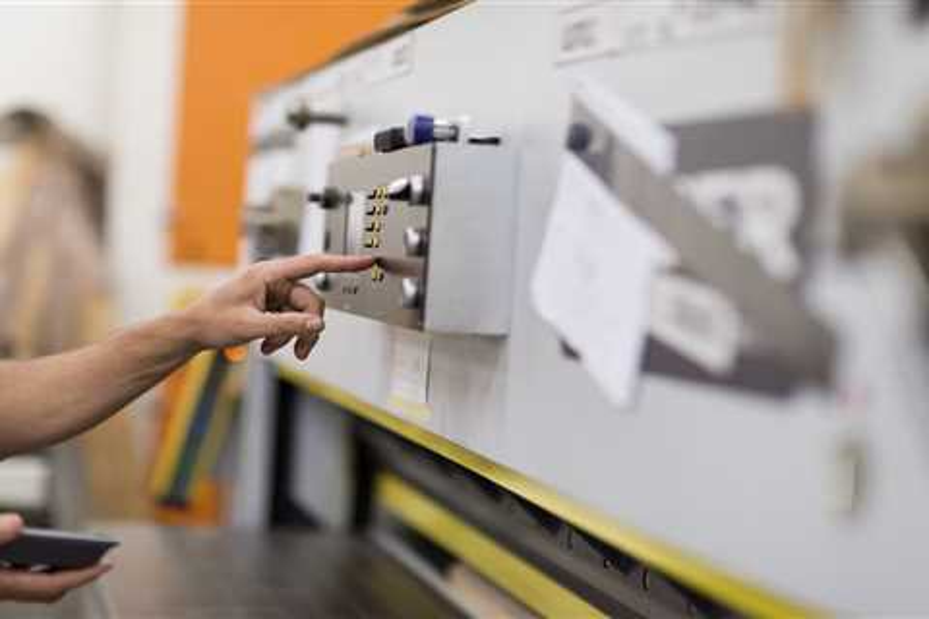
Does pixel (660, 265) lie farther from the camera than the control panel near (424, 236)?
no
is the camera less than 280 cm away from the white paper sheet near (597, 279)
yes
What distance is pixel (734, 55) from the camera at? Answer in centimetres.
Its depth is about 159.5 cm.
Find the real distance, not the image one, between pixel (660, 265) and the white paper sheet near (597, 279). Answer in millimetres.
That's roughly 109 mm.
